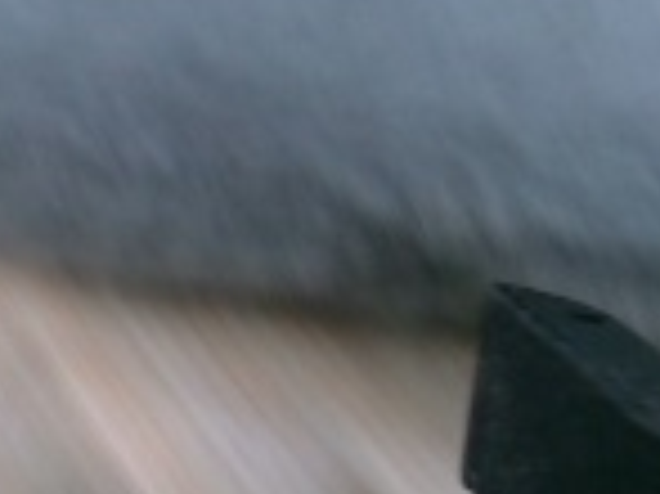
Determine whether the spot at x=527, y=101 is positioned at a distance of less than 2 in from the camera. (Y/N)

N

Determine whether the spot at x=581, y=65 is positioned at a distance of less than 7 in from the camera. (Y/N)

Y

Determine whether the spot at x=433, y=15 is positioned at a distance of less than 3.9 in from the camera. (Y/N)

N

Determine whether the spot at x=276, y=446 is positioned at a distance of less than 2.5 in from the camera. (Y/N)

N

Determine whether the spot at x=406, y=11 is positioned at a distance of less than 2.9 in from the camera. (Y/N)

N

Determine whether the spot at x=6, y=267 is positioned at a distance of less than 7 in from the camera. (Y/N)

Y

